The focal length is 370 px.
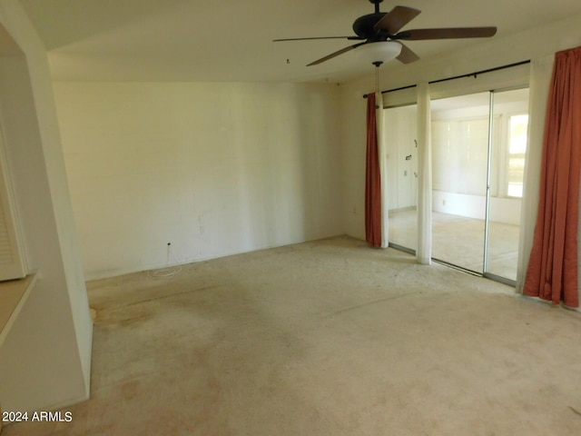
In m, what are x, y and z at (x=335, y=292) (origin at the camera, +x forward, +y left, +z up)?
(3.92, -0.47, -0.78)

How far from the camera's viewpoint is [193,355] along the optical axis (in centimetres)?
285

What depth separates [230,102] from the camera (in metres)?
5.18

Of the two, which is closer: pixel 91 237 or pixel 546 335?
pixel 546 335

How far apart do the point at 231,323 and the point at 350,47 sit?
2418 mm

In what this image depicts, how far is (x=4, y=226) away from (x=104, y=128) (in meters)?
2.88

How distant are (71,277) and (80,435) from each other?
98cm

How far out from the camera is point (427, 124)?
14.3 feet

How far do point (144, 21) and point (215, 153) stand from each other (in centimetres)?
268

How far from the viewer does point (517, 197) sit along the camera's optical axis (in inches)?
239

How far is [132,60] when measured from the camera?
142 inches

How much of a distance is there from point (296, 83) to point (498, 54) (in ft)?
9.10

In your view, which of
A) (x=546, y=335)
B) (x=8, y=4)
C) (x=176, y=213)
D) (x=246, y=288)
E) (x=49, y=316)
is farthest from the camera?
(x=176, y=213)

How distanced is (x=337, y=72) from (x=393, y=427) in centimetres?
412

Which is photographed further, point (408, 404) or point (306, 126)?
point (306, 126)

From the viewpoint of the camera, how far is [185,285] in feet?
14.4

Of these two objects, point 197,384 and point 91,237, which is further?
point 91,237

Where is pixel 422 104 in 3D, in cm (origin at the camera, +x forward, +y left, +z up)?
(436, -154, 132)

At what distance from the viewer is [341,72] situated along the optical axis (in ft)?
15.9

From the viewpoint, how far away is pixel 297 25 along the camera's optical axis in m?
2.81

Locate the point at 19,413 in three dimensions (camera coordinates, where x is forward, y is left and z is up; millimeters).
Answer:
(2252, 1636, -1181)

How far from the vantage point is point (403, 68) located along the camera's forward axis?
461cm

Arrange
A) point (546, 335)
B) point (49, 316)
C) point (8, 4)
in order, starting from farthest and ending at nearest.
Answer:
point (546, 335) → point (49, 316) → point (8, 4)
